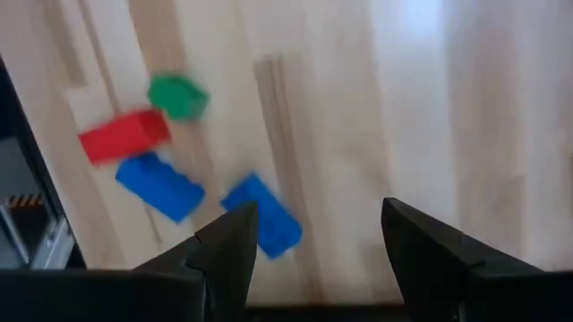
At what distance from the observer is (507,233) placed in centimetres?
21.3

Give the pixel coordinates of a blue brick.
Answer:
(262, 215)

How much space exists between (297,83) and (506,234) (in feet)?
0.629

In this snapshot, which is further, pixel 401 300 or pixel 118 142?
pixel 401 300

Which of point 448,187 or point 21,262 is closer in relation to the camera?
point 448,187

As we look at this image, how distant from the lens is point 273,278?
0.878ft

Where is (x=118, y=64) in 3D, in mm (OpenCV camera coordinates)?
(-142, -81, 238)

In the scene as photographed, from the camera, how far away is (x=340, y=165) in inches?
8.85

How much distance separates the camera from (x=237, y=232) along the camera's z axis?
78 mm

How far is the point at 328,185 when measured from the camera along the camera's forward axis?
9.11 inches

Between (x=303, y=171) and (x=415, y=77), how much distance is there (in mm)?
105

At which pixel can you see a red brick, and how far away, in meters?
(124, 135), 0.223 meters

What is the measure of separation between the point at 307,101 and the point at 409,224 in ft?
0.489

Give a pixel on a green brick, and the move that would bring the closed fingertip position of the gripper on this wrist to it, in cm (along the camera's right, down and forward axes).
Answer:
[177,95], offset (-9.1, -6.7, 9.8)

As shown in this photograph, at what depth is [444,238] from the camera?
7.3 cm

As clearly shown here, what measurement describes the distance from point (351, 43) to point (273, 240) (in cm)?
16.5

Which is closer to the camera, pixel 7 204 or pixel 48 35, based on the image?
pixel 48 35

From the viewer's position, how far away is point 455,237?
0.240 ft

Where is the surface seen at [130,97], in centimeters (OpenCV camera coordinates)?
(-13.6, -5.6, 24.5)

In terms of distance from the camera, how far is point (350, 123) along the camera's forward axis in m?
0.214
